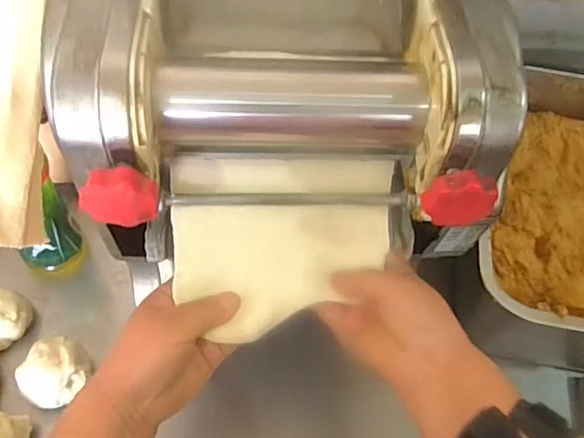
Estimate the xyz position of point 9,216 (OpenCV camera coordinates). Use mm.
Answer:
(-196, -2, 375)

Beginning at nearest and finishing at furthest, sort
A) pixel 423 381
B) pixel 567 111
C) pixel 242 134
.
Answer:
pixel 423 381 → pixel 242 134 → pixel 567 111

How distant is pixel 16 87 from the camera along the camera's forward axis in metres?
0.361

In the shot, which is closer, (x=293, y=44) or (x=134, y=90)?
(x=134, y=90)

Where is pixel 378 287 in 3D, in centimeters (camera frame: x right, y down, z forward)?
(6.0, 4.8, 37.7)

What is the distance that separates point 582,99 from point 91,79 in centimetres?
60.7

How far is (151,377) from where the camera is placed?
0.358m

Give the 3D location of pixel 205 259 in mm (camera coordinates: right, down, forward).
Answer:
(-64, 30, 400)

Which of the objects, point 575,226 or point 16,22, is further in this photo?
point 575,226

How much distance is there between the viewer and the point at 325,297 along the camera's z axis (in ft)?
1.291

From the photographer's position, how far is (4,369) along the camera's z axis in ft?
1.844

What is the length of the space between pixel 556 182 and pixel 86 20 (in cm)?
56.3

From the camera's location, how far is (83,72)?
0.313m

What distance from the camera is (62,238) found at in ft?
1.939

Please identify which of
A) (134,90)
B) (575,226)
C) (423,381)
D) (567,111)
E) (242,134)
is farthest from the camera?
(567,111)

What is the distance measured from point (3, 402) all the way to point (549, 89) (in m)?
0.715

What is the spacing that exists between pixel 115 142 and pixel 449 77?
205 mm

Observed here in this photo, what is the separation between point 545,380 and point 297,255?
1.278ft

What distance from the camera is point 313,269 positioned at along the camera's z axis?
40.2 cm

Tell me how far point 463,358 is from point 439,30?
212mm

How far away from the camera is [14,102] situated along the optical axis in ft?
1.189

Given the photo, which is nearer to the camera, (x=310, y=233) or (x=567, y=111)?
(x=310, y=233)

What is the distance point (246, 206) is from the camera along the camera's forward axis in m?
0.413
